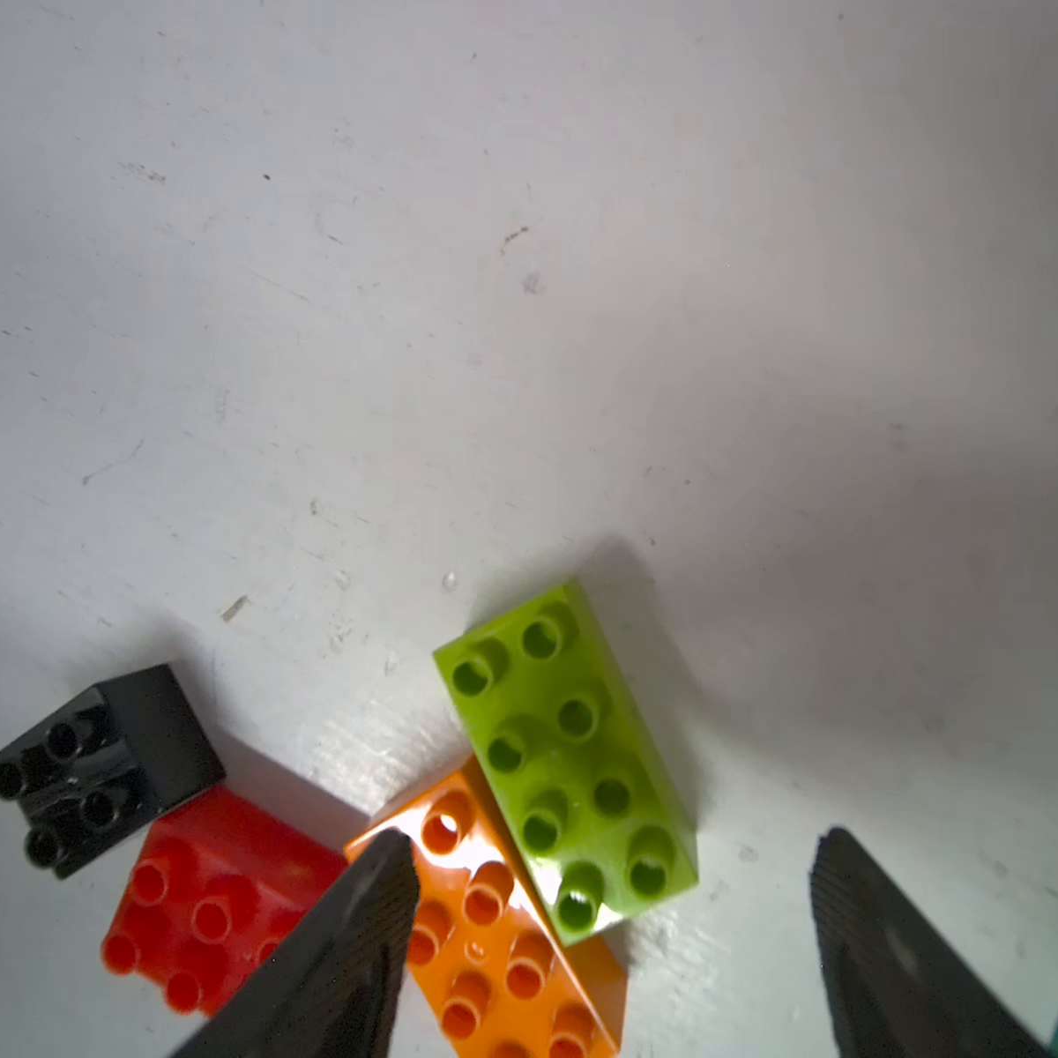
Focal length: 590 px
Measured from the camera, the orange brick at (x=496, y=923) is 12 centimeters away.
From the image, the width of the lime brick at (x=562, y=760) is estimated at 3 centimeters.
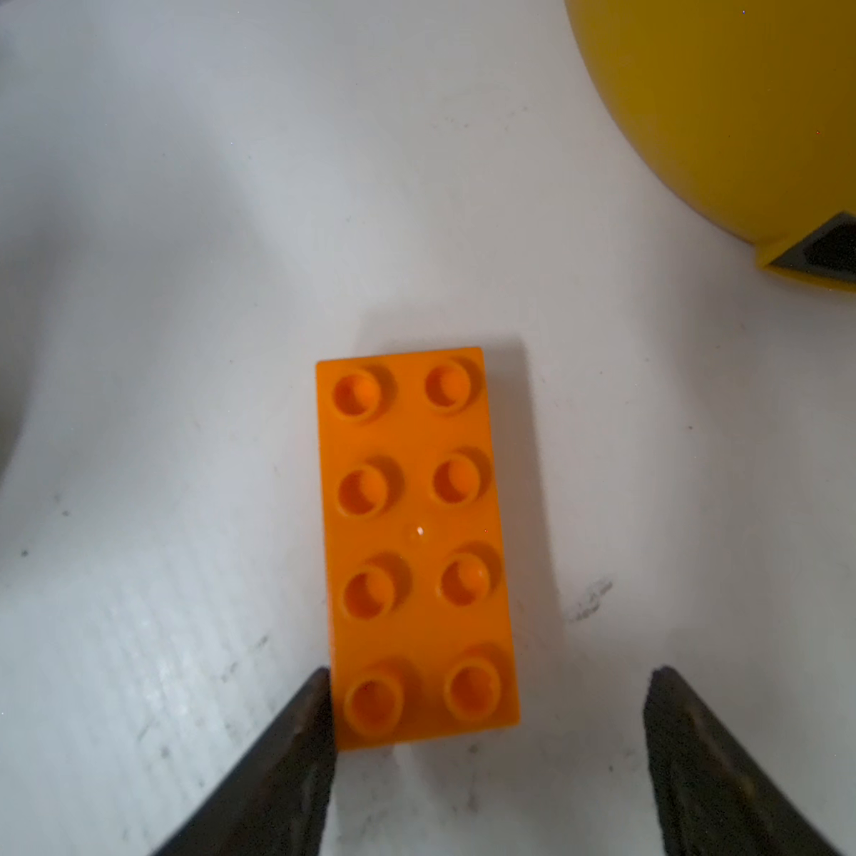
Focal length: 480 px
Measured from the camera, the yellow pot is 8 centimeters away.
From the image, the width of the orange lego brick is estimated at 3 centimeters.
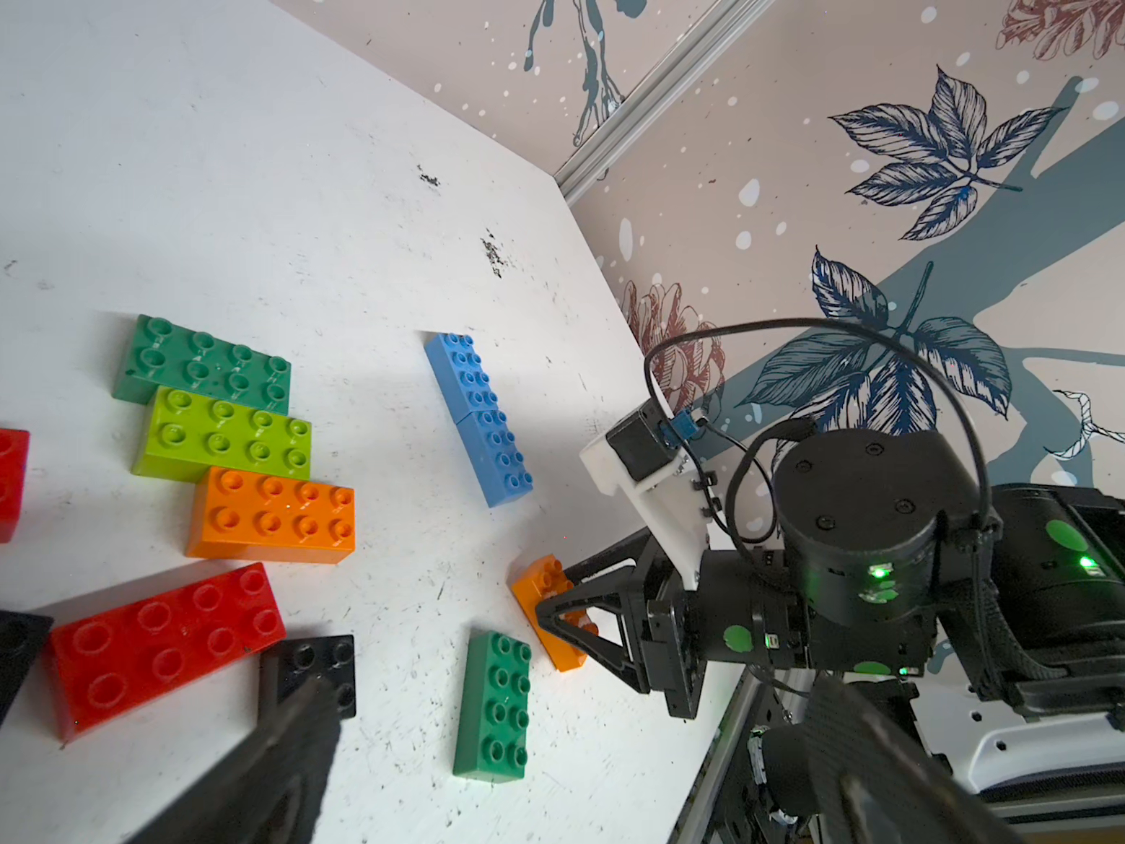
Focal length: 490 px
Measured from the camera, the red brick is 17 centimeters away.
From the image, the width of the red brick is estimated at 3 centimeters.
